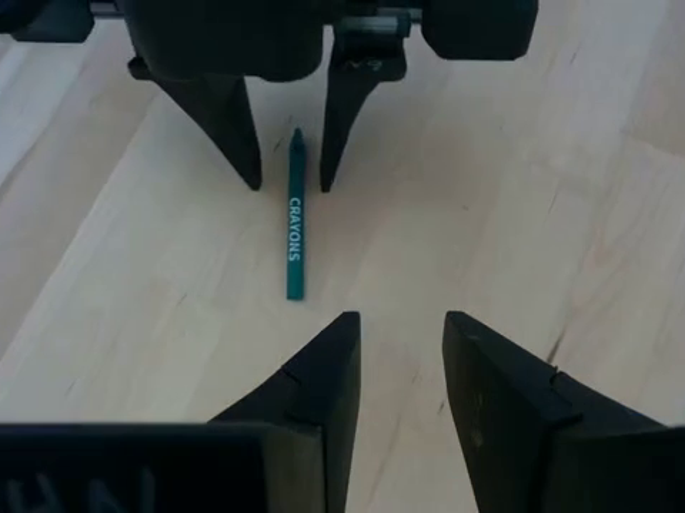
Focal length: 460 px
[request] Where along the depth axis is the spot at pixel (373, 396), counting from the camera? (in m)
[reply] Roughly 0.213 m from the viewpoint.
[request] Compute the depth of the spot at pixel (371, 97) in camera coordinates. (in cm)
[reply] The depth is 24.8 cm.
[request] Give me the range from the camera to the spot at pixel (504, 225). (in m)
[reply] It's roughly 0.227 m from the lens.
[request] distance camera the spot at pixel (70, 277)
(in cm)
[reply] Somewhere near 23.8 cm.
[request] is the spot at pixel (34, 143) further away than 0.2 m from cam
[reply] yes
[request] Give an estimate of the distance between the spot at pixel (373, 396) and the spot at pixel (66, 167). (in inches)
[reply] The distance is about 8.0 in.
